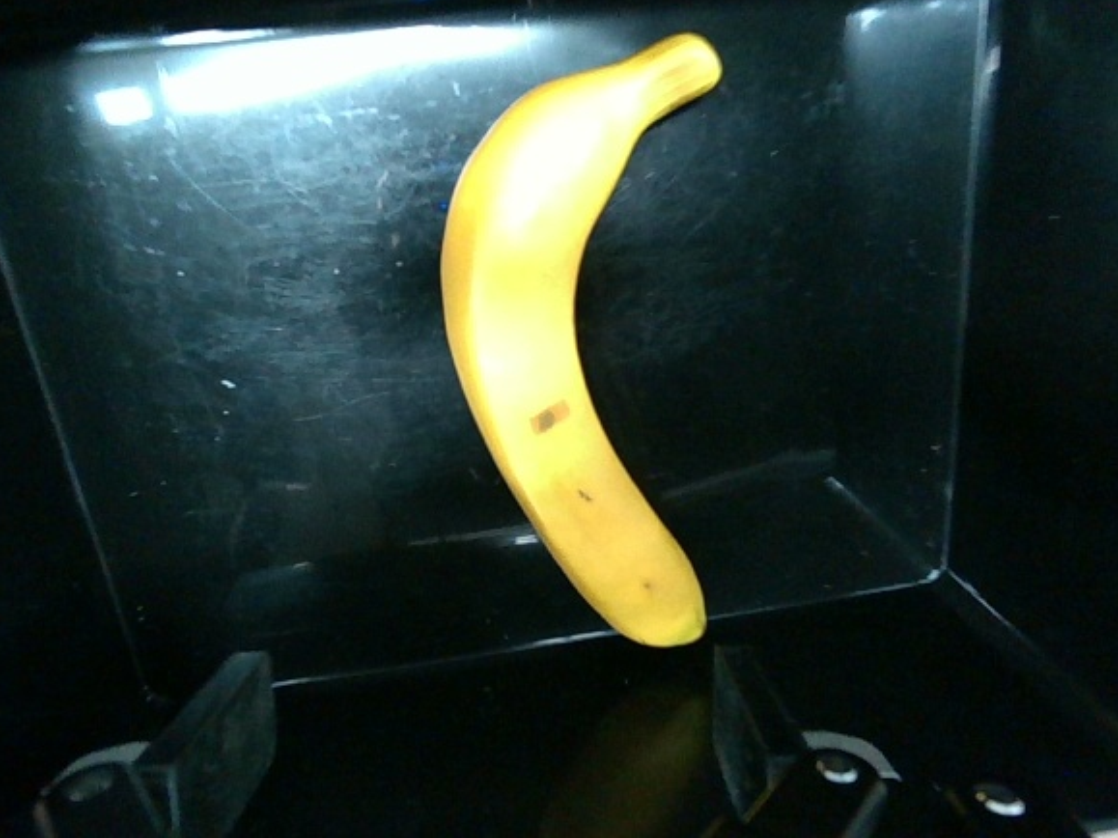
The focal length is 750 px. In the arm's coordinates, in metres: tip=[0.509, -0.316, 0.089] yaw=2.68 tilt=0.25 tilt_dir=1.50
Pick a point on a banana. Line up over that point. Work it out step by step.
Banana: pixel (535, 365)
Where the gripper would land: (485, 478)
Error right in the image ≈ 0.015 m
Error up in the image ≈ 0.050 m
Image right, in the arm's axes = (cos(yaw), sin(yaw)) = (cos(2.68), sin(2.68)) = (-0.895, 0.445)
Image up, in the arm's axes = (-sin(yaw), cos(yaw)) = (-0.445, -0.895)
Move = error right * image right + error up * image up = 0.015 * (-0.895, 0.445) + 0.050 * (-0.445, -0.895) = (-0.036, -0.038) m
Goal = tip + move = (0.509, -0.316) + (-0.036, -0.038) = (0.473, -0.354) m
Length of the move = sqrt((-0.036)^2 + (-0.038)^2) = 0.052 m
Already lined up (within 0.02 m)? 0.052 >= 0.02, so no
